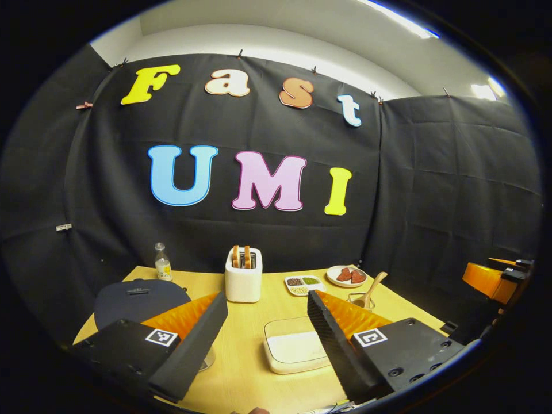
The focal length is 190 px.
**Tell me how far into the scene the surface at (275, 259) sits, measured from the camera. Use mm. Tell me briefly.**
Roughly 904 mm.

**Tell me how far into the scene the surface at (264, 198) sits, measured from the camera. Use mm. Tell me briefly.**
Roughly 875 mm.

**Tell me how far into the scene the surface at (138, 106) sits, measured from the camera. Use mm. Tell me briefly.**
Roughly 620 mm.

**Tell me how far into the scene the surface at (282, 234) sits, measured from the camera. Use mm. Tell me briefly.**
Roughly 911 mm.

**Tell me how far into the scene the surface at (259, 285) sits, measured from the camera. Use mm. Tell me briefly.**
Roughly 578 mm.

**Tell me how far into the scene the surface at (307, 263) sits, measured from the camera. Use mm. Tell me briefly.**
Roughly 961 mm.

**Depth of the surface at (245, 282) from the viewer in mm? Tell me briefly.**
Roughly 549 mm.

